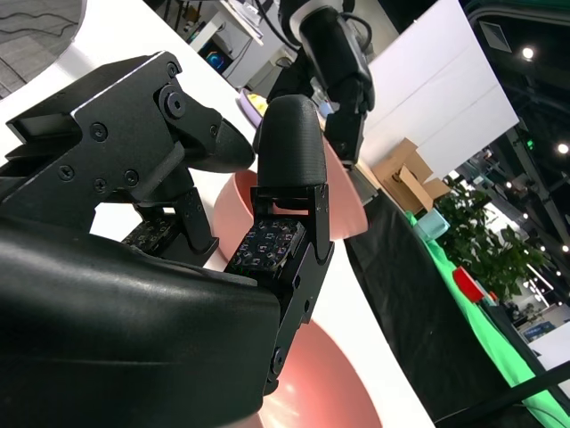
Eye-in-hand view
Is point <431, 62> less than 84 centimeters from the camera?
no
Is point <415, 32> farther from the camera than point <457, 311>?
yes
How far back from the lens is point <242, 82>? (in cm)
I'd estimate 296 centimeters.
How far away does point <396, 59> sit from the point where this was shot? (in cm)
Approximately 202 centimeters.
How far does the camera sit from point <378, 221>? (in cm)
About 114 centimeters from the camera.
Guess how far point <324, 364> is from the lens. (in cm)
It's 28 centimeters away.
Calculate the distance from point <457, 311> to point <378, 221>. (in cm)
Roughly 39 centimeters in a straight line.
